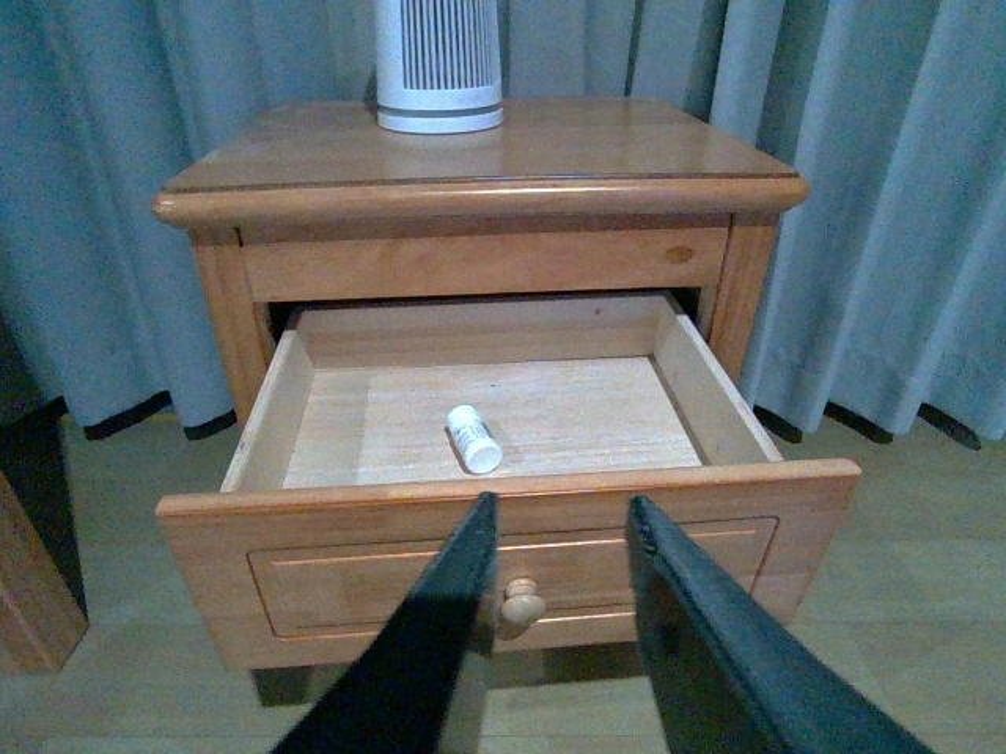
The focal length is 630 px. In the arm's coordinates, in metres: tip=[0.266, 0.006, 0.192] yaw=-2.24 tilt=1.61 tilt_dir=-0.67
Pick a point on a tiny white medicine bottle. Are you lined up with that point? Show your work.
Tiny white medicine bottle: at (473, 439)
Where the gripper would land, going straight down: below the image
Error right in the image ~ -0.026 m
Error up in the image ~ 0.313 m
Image right, in the arm's axes = (cos(yaw), sin(yaw)) = (cos(-2.24), sin(-2.24)) = (-0.620, -0.784)
Image up, in the arm's axes = (-sin(yaw), cos(yaw)) = (0.784, -0.620)
Move = error right * image right + error up * image up = -0.026 * (-0.620, -0.784) + 0.313 * (0.784, -0.620) = (0.262, -0.174) m
New position = tip + move = (0.266, 0.006) + (0.262, -0.174) = (0.528, -0.168) m
Length of the move = sqrt(0.262**2 + (-0.174)**2) = 0.315 m
Lined up (within 0.02 m)? 0.315 >= 0.02, so no
